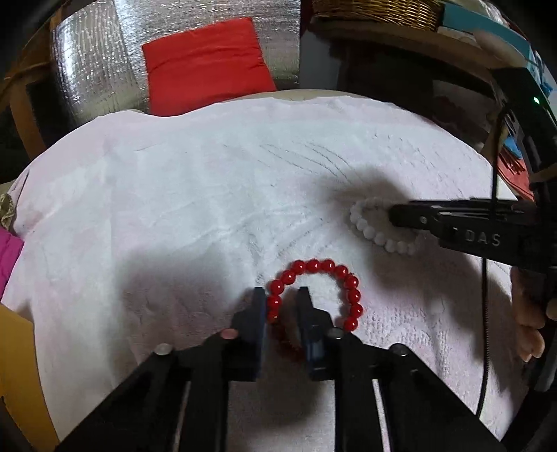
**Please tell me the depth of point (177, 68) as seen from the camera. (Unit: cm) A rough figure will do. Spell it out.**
Forty-five centimetres

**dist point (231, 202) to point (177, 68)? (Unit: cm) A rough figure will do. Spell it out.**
Sixty-three centimetres

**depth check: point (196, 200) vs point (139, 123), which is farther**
Point (139, 123)

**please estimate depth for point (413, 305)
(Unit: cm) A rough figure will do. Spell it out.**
Twelve centimetres

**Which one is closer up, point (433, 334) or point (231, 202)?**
Point (433, 334)

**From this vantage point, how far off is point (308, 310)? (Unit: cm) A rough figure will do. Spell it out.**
Ten centimetres

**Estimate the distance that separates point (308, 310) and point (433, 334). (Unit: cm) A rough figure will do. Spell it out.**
Ten centimetres

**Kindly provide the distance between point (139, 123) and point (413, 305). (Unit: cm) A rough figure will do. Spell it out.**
Fifty-two centimetres

